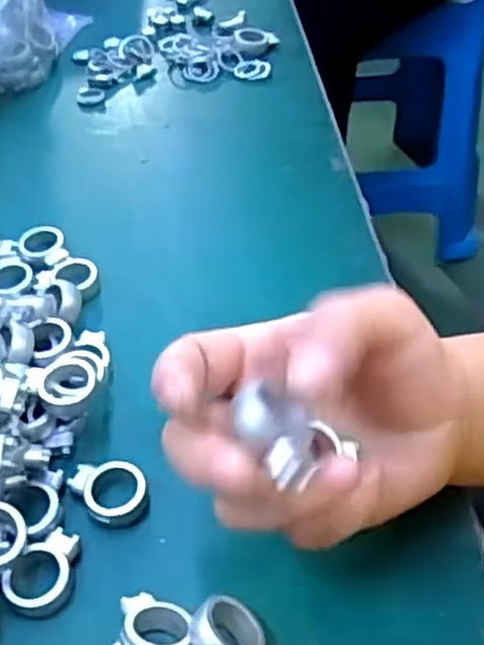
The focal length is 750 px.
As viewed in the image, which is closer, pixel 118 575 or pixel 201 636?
pixel 201 636

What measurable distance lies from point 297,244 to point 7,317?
0.18 m

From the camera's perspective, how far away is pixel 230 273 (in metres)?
0.43

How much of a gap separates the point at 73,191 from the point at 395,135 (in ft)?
4.21

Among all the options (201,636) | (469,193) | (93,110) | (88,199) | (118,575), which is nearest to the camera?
(201,636)

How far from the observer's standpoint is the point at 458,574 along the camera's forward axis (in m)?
0.29

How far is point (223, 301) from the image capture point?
1.365ft

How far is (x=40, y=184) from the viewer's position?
19.20 inches

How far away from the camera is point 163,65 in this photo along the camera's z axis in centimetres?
57.0

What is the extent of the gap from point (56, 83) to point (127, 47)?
0.06 meters

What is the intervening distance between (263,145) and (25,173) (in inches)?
6.39

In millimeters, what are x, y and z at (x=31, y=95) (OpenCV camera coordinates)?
(-161, -173, 559)

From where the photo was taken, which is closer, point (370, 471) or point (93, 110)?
point (370, 471)

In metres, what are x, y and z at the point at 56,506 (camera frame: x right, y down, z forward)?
(-0.077, 0.076, 0.304)

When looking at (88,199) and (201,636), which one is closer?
(201,636)

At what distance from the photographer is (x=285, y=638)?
0.894ft

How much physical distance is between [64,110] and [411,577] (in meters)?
0.41

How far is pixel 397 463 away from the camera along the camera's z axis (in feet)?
0.89

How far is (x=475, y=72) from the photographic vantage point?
125.8cm

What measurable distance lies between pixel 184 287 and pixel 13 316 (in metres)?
0.11

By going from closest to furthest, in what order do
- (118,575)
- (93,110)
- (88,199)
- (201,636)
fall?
1. (201,636)
2. (118,575)
3. (88,199)
4. (93,110)

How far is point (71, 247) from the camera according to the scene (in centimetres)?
42.4

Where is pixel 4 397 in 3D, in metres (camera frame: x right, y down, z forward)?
(-0.098, 0.030, 0.302)
